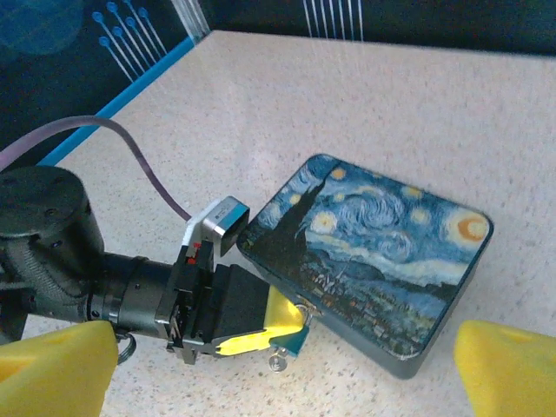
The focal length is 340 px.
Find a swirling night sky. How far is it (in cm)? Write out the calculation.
Location: (381, 251)
Edges: (281, 188), (470, 260)
Size in pixels = √((470 − 281)² + (260 − 188)²) = 202 px
Real size ≈ 16.9 cm
Distance from the camera = focal length × real size ÷ size in pixels = 340 × 16.9 ÷ 202 = 28.4 cm
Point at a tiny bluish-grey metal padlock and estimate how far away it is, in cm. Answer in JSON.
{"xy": [293, 341], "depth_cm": 25.8}
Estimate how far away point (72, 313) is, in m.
0.238
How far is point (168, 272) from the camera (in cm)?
25.8
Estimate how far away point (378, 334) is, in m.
0.228
